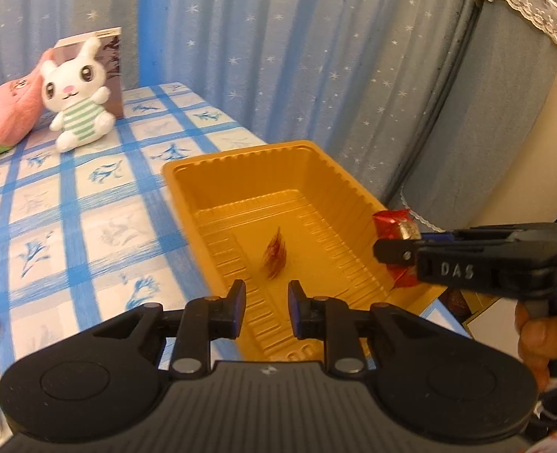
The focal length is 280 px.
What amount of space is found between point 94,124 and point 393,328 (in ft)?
1.613

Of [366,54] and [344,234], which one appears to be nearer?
[344,234]

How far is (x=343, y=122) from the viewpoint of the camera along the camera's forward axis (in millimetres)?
1030

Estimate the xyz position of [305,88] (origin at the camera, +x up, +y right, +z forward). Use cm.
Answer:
(46.0, 9.3, 84.4)

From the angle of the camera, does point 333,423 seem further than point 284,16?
No

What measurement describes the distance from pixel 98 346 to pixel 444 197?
1.193 metres

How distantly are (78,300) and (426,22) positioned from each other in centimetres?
125.2

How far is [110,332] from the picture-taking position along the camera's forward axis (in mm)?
73

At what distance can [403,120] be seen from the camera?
102.4 cm

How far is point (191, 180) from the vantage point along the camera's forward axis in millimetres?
311

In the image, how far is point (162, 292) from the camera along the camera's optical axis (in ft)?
0.832

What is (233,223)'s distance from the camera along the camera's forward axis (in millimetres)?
336

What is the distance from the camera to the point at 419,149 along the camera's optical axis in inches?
42.23

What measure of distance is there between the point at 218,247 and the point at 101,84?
13.89 inches

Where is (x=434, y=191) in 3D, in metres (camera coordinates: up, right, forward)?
(0.140, 0.643, 1.010)

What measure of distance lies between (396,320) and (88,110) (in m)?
0.494

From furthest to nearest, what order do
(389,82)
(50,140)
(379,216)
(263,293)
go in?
(389,82)
(50,140)
(263,293)
(379,216)

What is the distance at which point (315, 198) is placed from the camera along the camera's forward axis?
1.249 ft

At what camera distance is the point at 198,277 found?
0.276 m

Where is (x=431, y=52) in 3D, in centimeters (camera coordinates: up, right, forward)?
(67.1, 60.7, 80.5)

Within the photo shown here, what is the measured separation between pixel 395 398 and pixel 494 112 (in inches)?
41.89

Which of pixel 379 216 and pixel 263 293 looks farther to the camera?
pixel 263 293

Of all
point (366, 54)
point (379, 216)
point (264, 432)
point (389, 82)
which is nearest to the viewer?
point (264, 432)
